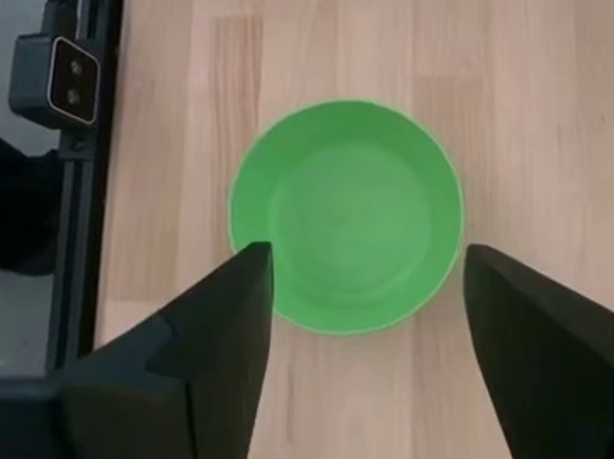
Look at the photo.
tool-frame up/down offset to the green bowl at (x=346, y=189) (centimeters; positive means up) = -6
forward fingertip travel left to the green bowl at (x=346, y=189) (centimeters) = 21
